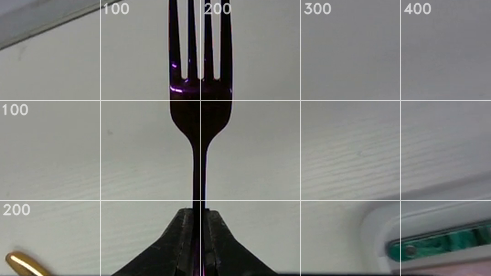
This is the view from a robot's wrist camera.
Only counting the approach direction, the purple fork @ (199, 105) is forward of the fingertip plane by 27 mm.
